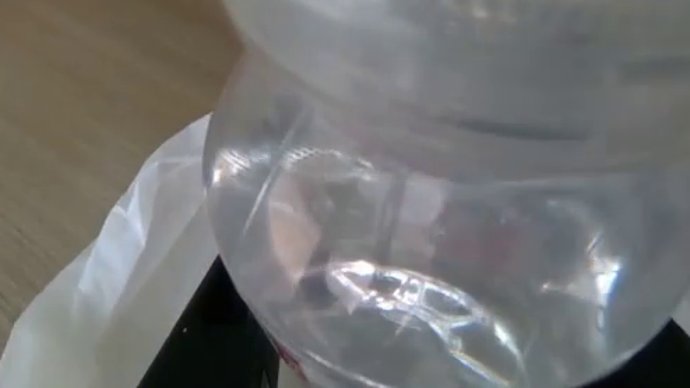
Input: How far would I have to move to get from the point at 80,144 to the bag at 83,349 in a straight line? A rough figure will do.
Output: 20 cm
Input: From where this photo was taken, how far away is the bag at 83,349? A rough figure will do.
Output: 20 cm
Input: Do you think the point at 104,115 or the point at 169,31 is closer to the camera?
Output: the point at 104,115
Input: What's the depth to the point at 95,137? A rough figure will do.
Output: 35 cm
